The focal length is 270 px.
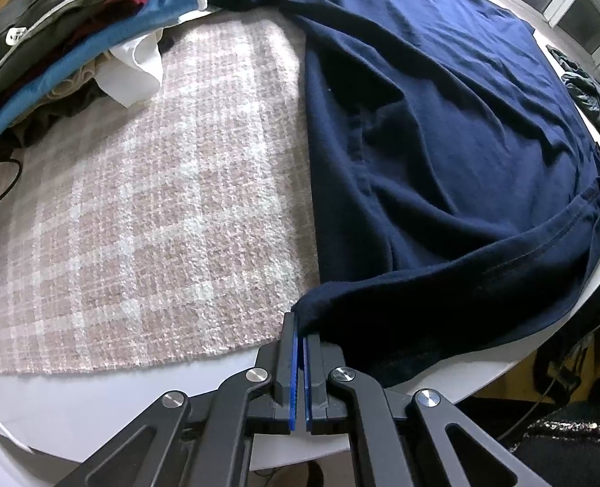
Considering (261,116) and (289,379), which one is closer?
(289,379)

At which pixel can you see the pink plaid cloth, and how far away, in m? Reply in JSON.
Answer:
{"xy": [151, 214], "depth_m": 0.140}

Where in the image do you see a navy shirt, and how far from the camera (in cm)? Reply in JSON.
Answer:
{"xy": [437, 126], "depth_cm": 15.8}

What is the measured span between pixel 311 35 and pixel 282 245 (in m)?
0.178

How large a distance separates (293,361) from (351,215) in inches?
3.09

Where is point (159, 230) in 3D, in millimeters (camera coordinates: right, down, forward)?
(-80, -8, 139)

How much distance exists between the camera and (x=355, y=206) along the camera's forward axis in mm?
135

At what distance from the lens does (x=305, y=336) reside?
0.346 ft

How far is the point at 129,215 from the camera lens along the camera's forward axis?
0.458 ft

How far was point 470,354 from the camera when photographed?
0.420ft

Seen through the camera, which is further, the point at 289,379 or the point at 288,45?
the point at 288,45

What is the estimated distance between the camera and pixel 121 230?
0.450 ft

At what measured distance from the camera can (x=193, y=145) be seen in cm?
15.2

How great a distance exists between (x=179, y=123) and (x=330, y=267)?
0.135 metres

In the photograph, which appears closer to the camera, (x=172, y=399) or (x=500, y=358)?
(x=172, y=399)

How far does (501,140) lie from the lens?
16.1 cm

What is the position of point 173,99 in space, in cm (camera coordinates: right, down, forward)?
(-9.2, -10.5, 16.1)

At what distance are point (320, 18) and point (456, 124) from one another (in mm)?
150

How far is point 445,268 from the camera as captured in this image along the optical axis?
0.114 metres
